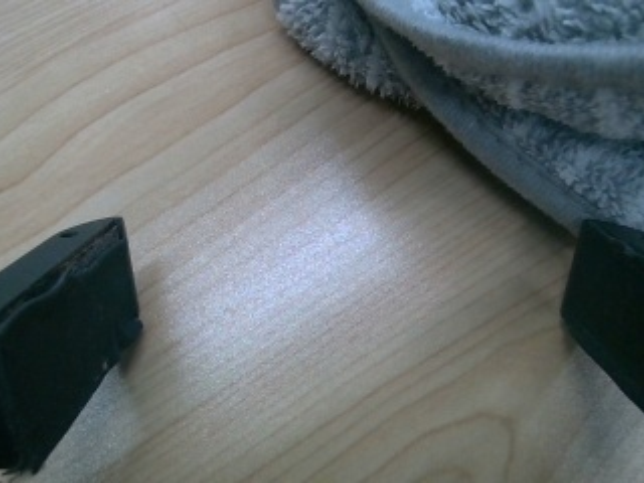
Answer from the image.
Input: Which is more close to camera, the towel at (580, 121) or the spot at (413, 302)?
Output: The closer one is the towel at (580, 121).
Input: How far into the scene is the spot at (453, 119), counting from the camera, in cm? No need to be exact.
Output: 9cm, roughly.
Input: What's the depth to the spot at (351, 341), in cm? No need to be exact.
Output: Depth: 10cm.
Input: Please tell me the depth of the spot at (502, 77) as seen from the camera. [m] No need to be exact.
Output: I'd say 0.08m.
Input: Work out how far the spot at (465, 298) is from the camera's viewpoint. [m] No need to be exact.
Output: I'd say 0.10m.
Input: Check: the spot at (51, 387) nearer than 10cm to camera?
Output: yes
